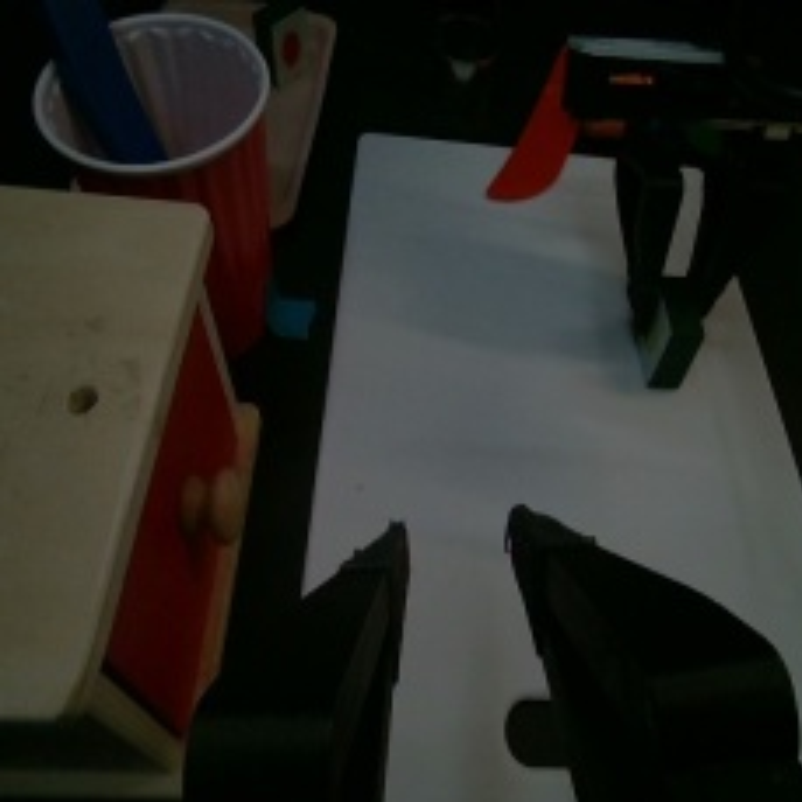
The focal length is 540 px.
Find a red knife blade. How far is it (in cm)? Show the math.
Pixel: (544, 148)
Edges: (526, 123), (569, 146)
Span in the image = sqrt((569 - 526)^2 + (146 - 123)^2) = 49 px
Real span ≈ 3.8 cm
Distance = focal length * real span / span in the image = 540 * 3.8 / 49 = 41.9 cm
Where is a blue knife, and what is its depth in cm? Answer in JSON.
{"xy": [113, 78], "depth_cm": 24.5}
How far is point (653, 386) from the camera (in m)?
0.327
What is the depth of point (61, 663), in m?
0.132
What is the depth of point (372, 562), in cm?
11.6
